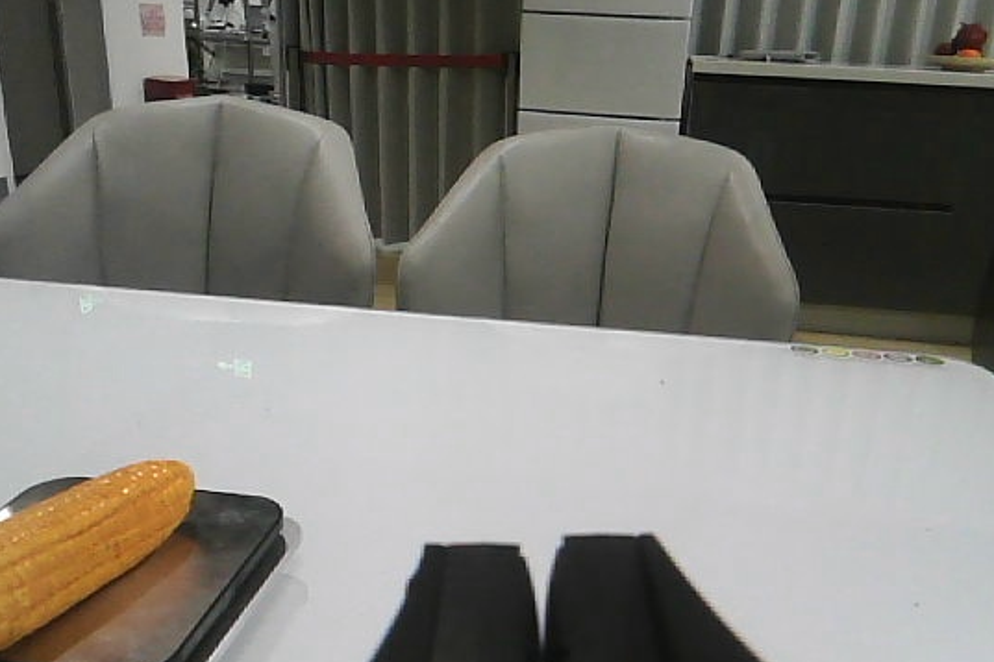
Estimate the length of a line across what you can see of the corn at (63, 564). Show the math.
True size ≈ 4.3 cm
Endpoints: (34, 506), (81, 600)
Size in pixels = √((81 - 34)² + (600 - 506)²) = 105 px
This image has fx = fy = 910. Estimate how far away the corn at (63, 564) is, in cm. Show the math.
Distance from the camera = focal length · true size / size in pixels = 910 · 4.3 / 105 = 37.3 cm
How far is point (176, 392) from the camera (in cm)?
69.6
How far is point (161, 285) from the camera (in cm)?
122.2
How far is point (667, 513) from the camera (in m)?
0.554
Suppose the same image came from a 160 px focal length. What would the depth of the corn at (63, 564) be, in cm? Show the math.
Distance from the camera = focal length · true size / size in pixels = 160 · 4.3 / 105 = 6.6 cm
